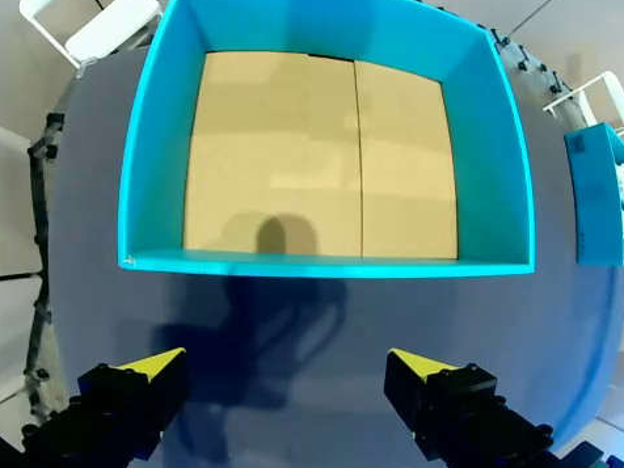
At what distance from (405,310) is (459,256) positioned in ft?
0.357

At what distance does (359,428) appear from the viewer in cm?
32.3

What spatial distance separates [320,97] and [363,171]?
11.3 cm

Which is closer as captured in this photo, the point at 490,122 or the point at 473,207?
the point at 490,122

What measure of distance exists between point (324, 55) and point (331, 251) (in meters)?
0.276

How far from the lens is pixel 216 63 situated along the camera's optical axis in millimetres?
316

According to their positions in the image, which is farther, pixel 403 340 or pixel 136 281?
pixel 403 340

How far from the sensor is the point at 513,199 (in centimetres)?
24.4

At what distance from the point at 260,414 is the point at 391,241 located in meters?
0.284

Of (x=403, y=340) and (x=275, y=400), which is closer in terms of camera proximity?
(x=275, y=400)

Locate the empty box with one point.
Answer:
(317,262)

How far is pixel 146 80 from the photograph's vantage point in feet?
0.569

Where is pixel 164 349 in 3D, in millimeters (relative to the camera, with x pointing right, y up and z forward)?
(-185, -146, 294)

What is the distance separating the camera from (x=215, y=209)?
0.309 meters

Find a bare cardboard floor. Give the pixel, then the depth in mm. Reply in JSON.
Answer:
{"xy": [317, 151], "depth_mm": 330}

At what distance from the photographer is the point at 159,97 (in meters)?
0.201

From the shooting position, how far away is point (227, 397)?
301 mm

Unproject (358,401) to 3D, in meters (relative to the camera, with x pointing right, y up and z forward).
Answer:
(0.068, -0.226, 0.325)

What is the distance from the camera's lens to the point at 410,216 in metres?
0.343
